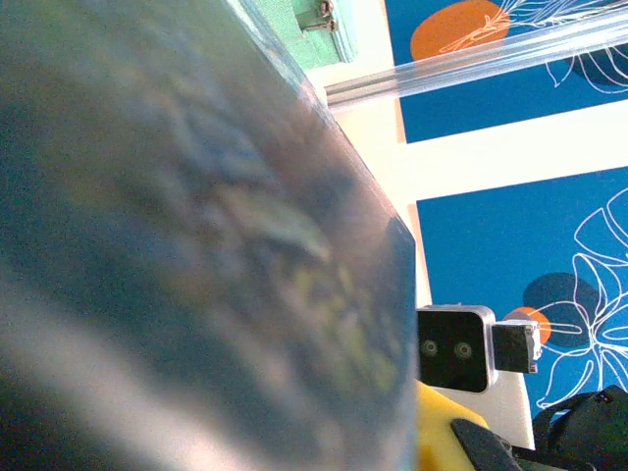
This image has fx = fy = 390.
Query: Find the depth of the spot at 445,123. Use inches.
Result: Roughly 27 inches from the viewpoint.
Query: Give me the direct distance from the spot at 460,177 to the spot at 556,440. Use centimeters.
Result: Somewhere around 49 centimeters.
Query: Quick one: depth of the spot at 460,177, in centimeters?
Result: About 65 centimeters from the camera.
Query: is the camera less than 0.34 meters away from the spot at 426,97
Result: Nope.
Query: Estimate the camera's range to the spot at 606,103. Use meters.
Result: 0.62 meters from the camera.
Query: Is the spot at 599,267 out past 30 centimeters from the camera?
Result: Yep.
